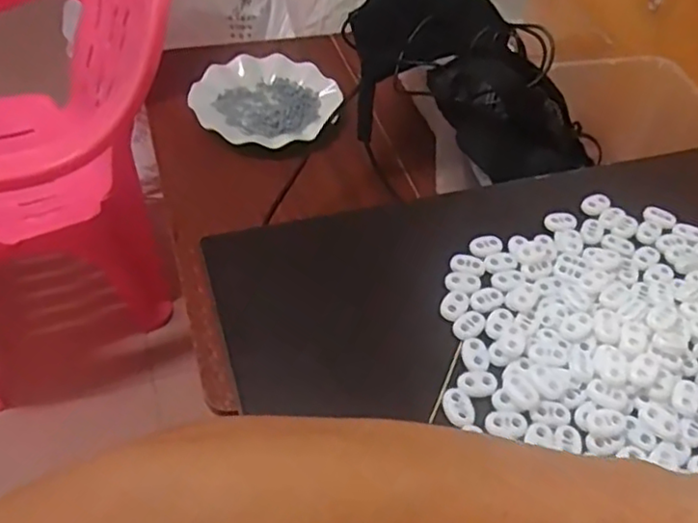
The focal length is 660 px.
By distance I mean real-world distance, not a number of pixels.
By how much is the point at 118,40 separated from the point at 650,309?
0.929 metres

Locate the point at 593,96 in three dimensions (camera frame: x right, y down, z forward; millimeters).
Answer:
(314, -212, 845)

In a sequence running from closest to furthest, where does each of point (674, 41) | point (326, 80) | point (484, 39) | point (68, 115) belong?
point (484, 39), point (674, 41), point (326, 80), point (68, 115)

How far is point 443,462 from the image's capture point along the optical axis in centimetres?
23.5

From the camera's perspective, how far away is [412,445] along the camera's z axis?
23.7 centimetres

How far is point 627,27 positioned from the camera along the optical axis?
2.824 ft

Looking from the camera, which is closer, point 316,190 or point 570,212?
point 570,212

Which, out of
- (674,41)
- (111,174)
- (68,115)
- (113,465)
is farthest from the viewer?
(68,115)

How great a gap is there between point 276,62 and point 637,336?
26.75 inches

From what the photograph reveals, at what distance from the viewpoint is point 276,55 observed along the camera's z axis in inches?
36.42

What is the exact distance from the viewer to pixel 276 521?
8.32 inches

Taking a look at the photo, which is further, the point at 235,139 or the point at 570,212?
the point at 235,139

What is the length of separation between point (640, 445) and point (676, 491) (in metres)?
0.101

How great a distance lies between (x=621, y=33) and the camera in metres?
0.876

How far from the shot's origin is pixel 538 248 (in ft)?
1.444

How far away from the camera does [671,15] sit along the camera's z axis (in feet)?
2.591

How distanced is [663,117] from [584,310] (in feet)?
1.701

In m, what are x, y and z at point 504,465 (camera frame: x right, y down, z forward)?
(0.057, 0.074, 0.240)

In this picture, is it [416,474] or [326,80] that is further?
[326,80]

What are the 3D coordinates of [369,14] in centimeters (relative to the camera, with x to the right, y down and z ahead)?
(2.3, -27.6, 73.8)

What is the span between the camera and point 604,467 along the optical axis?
25.4cm

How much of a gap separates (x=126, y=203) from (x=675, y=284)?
0.954 metres

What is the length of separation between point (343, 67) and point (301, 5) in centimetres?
36.3
